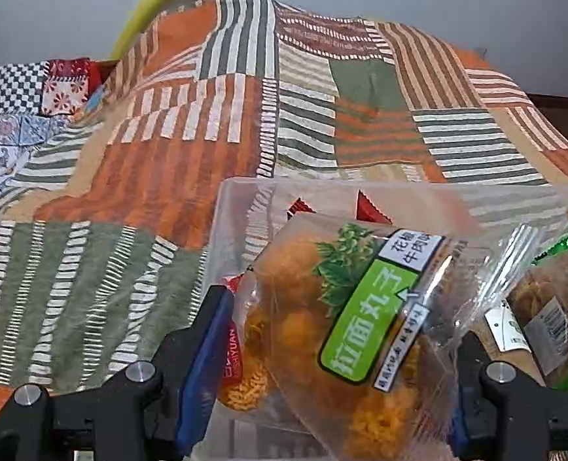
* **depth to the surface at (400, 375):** 8.5 cm
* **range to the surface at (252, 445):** 18.2 cm
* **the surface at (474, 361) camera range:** 8.0 cm
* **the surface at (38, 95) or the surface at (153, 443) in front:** the surface at (153, 443)
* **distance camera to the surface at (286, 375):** 10.1 cm
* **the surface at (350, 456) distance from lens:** 9.3 cm
